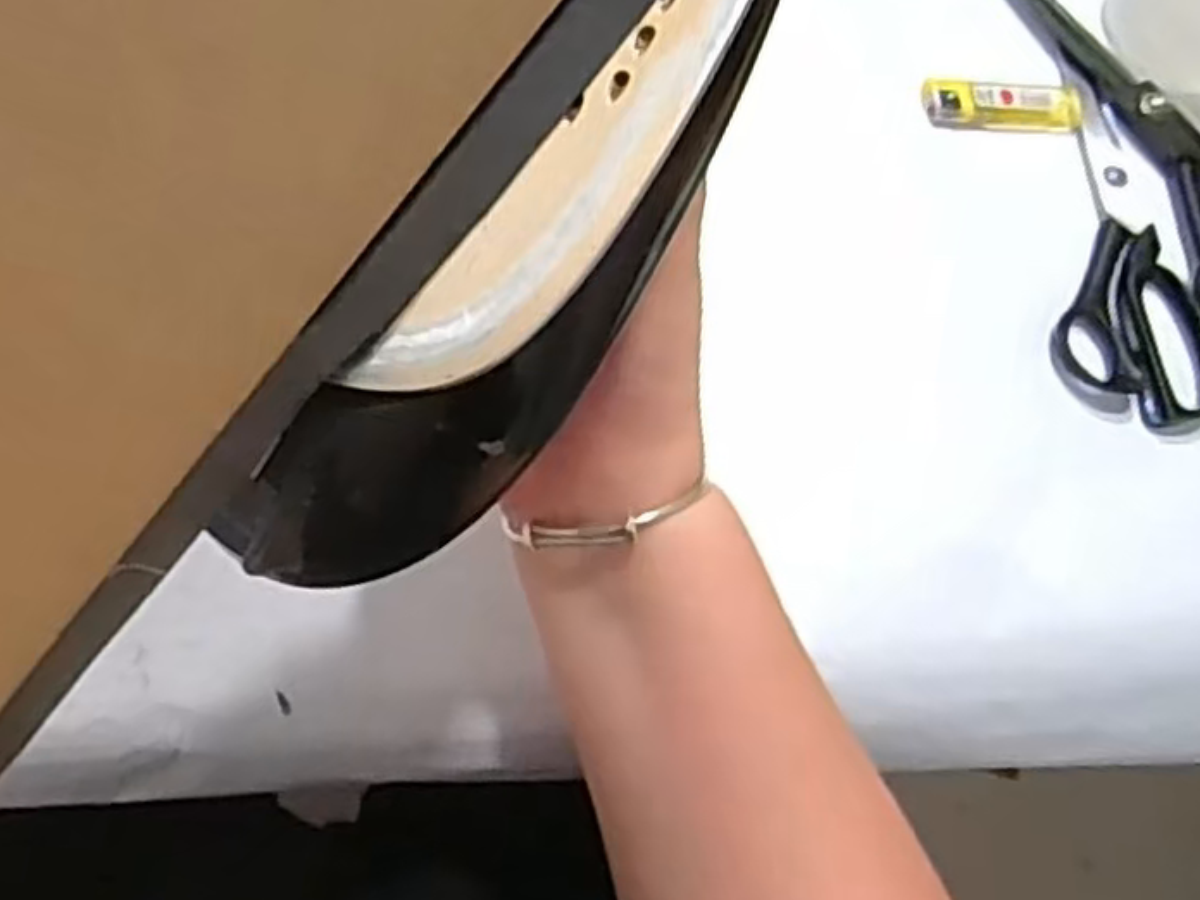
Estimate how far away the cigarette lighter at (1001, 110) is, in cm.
55.8
